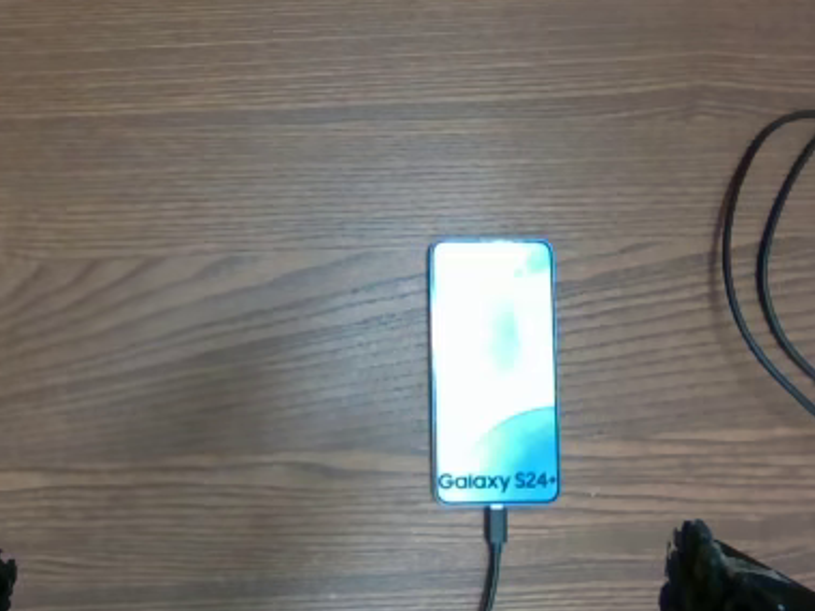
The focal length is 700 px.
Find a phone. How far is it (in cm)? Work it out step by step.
Position in the image: (493, 276)
Opposite edges: (492, 239), (495, 501)
Size in the image = √((495 - 492)² + (501 - 239)²) = 262 px
True size ≈ 15.5 cm
Depth = focal length · true size / size in the image = 700 · 15.5 / 262 = 41.4 cm
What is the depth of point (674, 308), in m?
0.434
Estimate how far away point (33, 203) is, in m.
0.422
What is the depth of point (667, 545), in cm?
42.0
